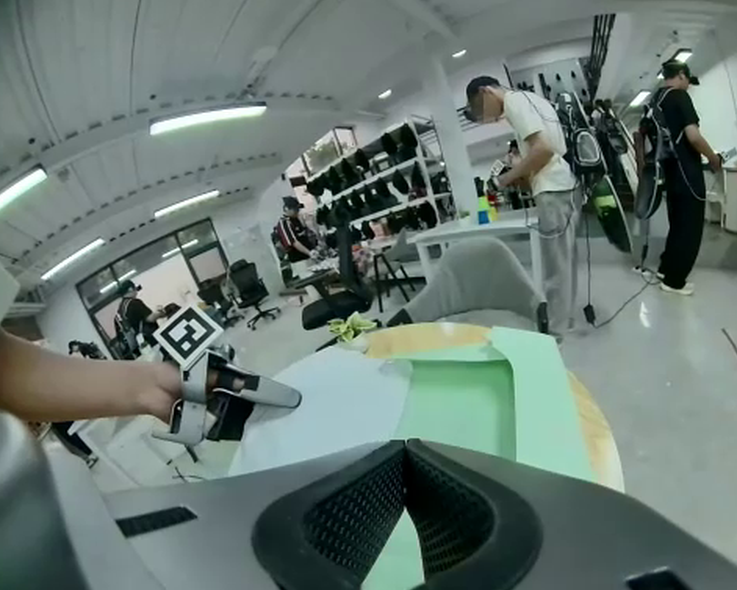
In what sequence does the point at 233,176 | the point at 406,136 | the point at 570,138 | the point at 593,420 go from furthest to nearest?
1. the point at 233,176
2. the point at 406,136
3. the point at 570,138
4. the point at 593,420

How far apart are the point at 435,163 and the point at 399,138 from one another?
1.685ft

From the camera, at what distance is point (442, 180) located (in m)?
2.588

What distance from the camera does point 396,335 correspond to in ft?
1.652

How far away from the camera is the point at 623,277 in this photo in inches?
54.94

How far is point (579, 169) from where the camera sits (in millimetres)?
788

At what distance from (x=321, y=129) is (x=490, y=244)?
3.964 meters

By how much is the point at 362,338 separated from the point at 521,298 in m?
0.540

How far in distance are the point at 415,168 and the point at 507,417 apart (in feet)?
8.508

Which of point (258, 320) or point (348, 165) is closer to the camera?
point (348, 165)

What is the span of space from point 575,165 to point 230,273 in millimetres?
4545

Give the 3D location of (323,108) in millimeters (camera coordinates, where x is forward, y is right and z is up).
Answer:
(3049, -736, 2679)

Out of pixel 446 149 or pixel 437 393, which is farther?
pixel 446 149

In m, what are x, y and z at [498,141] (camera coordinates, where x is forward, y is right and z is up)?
(5.566, 3.470, 4.500)

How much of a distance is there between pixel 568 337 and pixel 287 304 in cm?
419.0

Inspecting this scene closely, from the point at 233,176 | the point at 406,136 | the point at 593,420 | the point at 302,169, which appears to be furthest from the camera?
the point at 302,169

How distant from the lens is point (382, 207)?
286.1cm

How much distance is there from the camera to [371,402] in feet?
0.984

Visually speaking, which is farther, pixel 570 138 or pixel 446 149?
pixel 446 149

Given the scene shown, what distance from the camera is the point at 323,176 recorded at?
3198 mm

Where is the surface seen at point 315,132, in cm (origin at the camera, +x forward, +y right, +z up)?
(365.4, -95.6, 270.7)

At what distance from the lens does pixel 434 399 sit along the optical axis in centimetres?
27.9

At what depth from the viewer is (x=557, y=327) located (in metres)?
1.104
